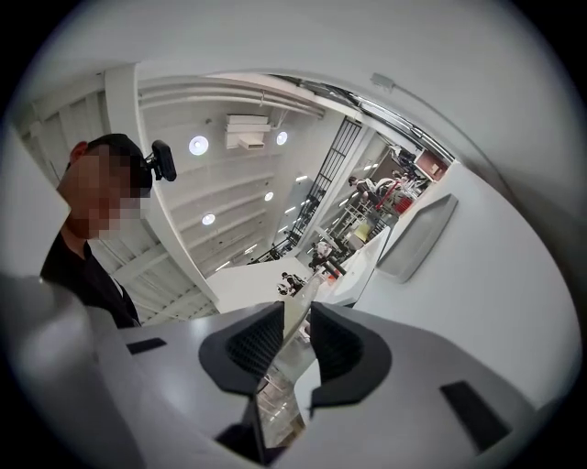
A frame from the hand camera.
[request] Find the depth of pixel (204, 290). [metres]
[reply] 2.946 m
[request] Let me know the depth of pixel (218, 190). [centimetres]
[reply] 479.1 cm
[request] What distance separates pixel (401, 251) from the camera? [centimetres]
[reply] 51.6 cm
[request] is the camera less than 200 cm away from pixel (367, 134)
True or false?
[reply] false
